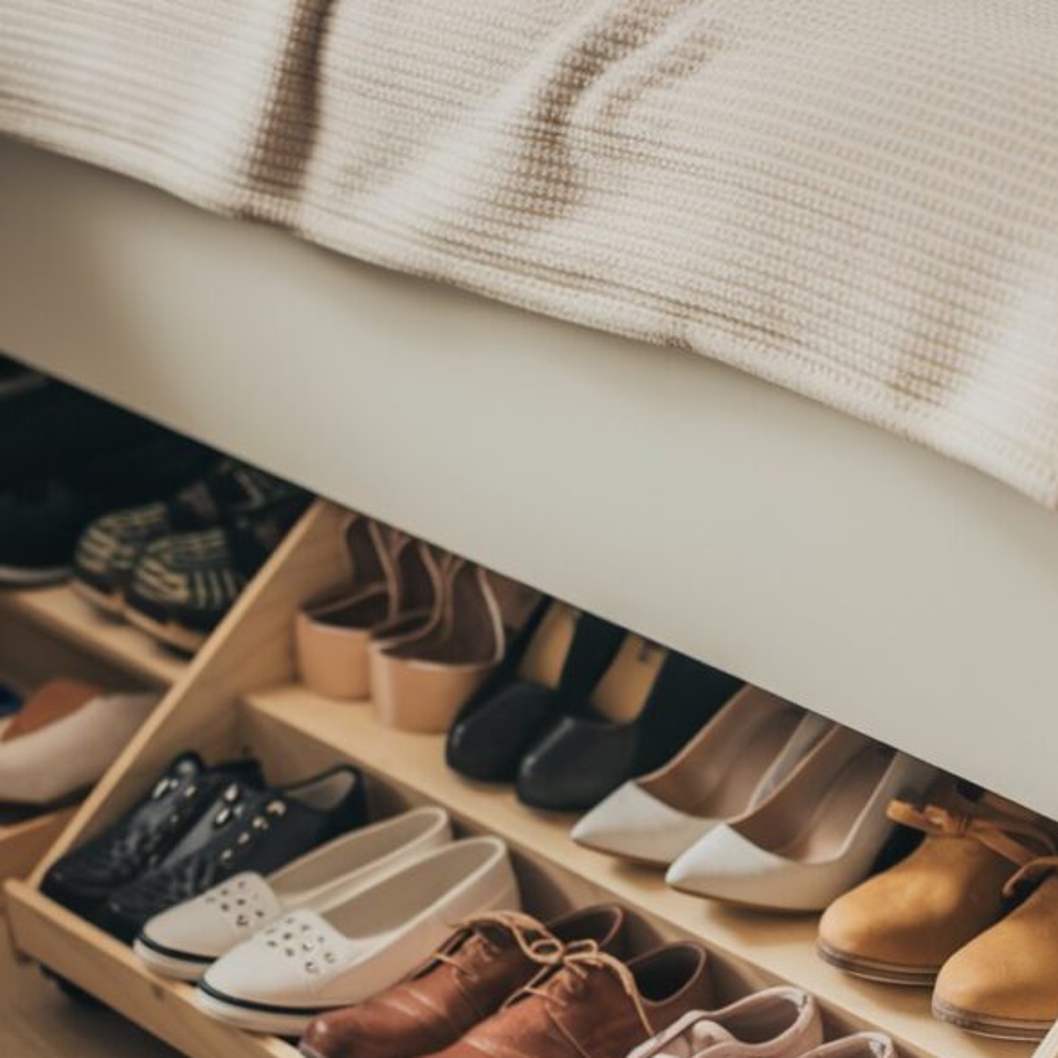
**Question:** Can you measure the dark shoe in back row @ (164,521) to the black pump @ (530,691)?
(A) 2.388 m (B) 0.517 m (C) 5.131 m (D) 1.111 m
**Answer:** (B)

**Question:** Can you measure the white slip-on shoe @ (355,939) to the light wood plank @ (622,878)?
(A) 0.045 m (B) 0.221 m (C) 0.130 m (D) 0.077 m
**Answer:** (B)

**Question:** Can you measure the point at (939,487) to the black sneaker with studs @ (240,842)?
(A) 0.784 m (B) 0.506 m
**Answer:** (A)

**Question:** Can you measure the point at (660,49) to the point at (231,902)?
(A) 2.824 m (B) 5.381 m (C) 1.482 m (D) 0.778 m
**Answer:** (D)

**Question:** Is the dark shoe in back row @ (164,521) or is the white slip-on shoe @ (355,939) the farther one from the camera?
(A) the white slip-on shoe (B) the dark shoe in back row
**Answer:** (B)

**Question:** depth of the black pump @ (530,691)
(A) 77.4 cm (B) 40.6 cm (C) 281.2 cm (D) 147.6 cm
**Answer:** (C)

